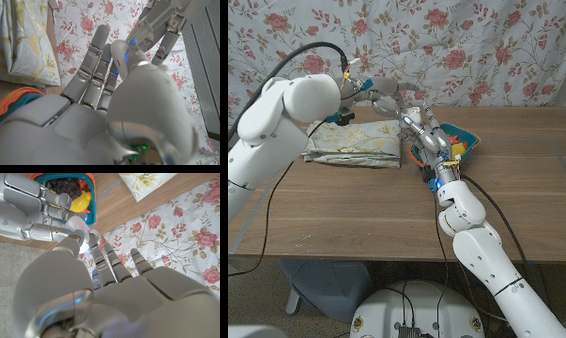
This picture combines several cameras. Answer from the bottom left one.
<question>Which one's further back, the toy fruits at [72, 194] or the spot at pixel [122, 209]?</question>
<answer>Looks like the spot at pixel [122, 209].</answer>
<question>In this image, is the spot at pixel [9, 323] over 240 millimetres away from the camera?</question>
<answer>Yes.</answer>
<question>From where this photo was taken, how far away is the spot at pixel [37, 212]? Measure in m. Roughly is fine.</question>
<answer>About 0.15 metres.</answer>
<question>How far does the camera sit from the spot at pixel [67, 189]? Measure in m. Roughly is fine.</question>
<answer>Close to 0.26 metres.</answer>
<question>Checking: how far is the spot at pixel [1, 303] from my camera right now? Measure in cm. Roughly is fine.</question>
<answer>That's 55 centimetres.</answer>
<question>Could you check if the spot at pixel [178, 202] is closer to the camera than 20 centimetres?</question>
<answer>No.</answer>
